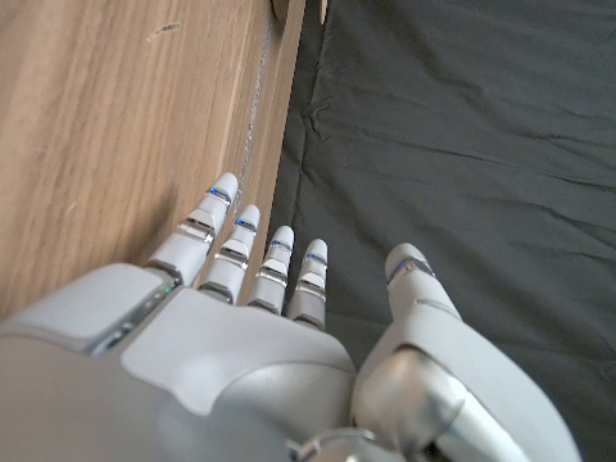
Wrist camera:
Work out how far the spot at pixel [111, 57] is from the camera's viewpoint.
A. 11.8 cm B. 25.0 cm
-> A
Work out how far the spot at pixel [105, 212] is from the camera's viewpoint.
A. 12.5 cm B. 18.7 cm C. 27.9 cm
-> A
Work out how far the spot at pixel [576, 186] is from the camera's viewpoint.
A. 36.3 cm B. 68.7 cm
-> B
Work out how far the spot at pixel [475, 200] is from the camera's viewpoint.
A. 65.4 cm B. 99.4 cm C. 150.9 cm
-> A
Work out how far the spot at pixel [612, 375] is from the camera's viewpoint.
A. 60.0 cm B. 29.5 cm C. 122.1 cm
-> A
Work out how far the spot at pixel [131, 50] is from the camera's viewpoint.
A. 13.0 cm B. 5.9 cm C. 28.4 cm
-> A
